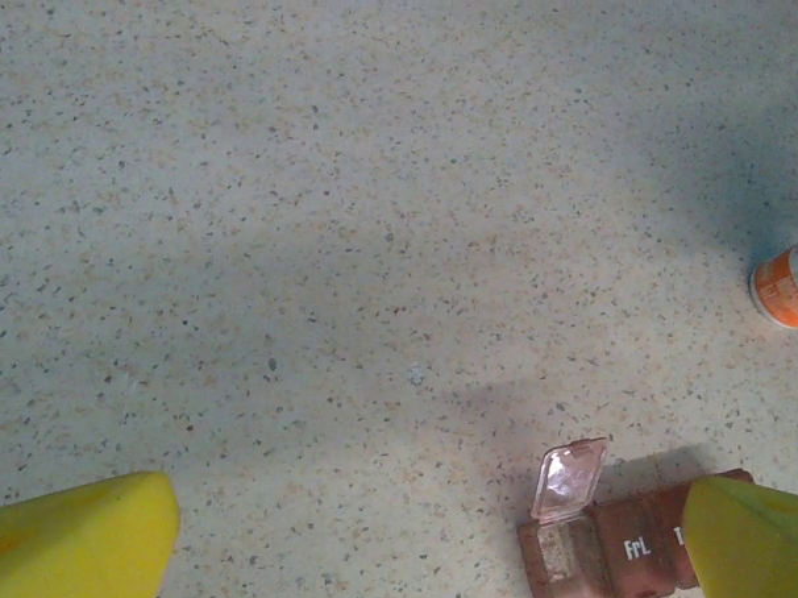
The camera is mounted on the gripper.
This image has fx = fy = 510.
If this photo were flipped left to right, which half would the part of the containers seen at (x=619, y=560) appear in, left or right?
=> left
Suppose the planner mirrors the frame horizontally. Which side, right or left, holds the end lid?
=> left
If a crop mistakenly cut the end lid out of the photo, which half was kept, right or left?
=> left
